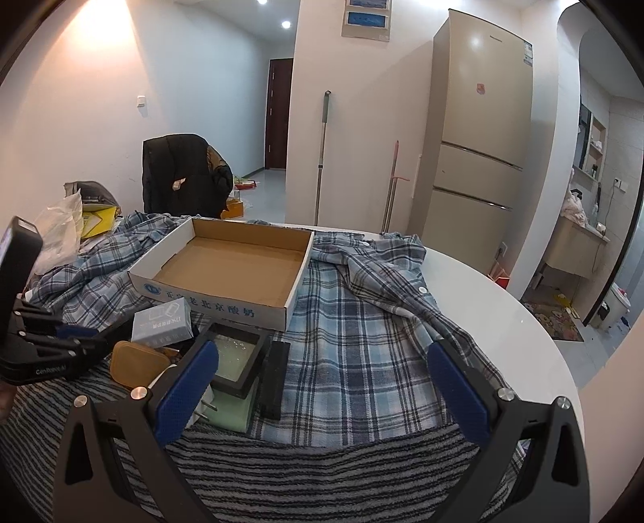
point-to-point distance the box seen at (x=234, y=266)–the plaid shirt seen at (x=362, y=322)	8.4 in
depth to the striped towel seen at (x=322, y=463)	5.6 in
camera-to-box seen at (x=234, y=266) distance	14.6 in
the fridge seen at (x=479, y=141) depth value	37.0 in
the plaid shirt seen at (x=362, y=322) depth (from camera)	11.8 in
